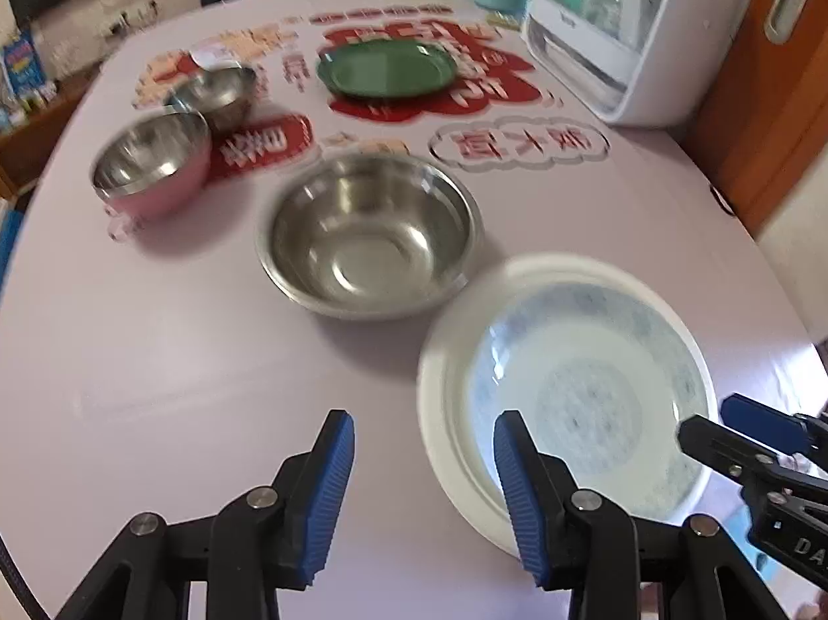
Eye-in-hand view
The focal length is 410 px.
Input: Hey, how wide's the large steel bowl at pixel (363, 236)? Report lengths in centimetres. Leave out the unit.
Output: 15
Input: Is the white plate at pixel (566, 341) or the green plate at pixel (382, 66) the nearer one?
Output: white plate
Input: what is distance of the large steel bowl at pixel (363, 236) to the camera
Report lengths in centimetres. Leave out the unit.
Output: 32
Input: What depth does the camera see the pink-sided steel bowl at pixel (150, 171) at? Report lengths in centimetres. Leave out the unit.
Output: 31
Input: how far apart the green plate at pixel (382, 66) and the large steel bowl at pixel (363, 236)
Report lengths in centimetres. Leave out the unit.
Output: 30
